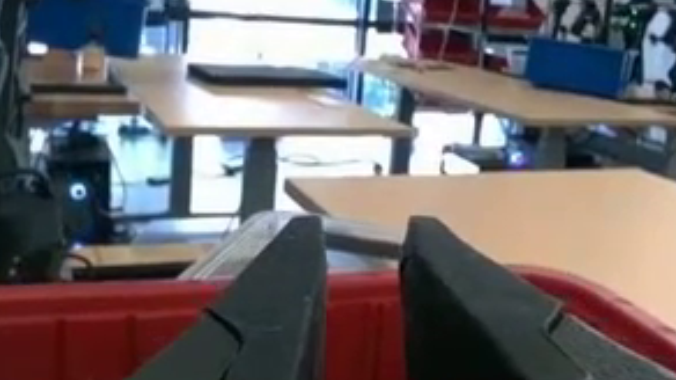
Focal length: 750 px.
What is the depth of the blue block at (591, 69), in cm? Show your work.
Real size ≈ 44.3 cm
Edge pixels: (526, 59), (629, 76)
Apparent size = sqrt((629 - 526)^2 + (76 - 59)^2) = 104 px
Depth = focal length * real size / apparent size = 750 * 44.3 / 104 = 319.5 cm
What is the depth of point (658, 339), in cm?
34.7
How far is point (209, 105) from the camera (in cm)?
232.4
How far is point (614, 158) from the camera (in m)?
3.216
